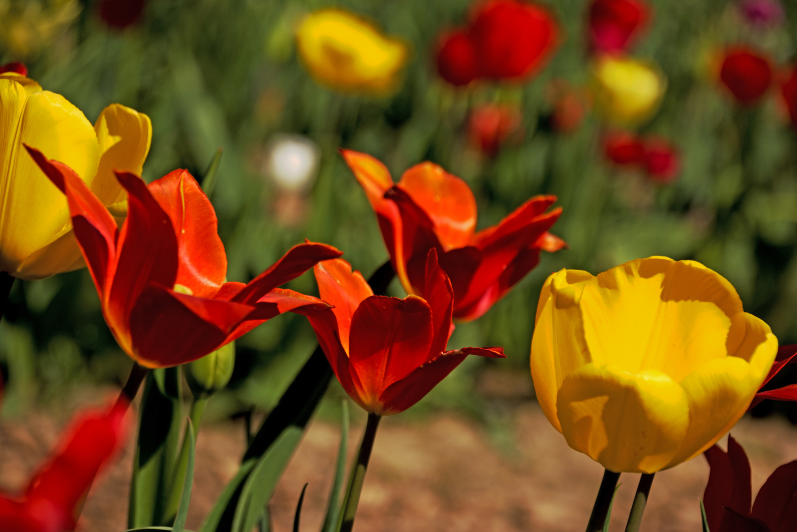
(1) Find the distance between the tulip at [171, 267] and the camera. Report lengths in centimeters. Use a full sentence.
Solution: Seen from the camera, the tulip at [171, 267] lies at a depth of 32.1 centimeters.
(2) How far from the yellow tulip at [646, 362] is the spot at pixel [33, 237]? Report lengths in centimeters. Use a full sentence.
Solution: A string stretched from the spot at pixel [33, 237] to the yellow tulip at [646, 362] would measure 19.7 centimeters.
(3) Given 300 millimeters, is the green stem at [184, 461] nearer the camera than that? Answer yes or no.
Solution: no
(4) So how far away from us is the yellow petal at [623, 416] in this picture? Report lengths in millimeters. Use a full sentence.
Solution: The range from the camera to the yellow petal at [623, 416] is 320 millimeters.
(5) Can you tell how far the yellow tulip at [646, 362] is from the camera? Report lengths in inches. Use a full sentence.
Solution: The yellow tulip at [646, 362] has a depth from the camera of 13.9 inches.
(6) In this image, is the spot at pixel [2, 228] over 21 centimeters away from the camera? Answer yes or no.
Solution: yes
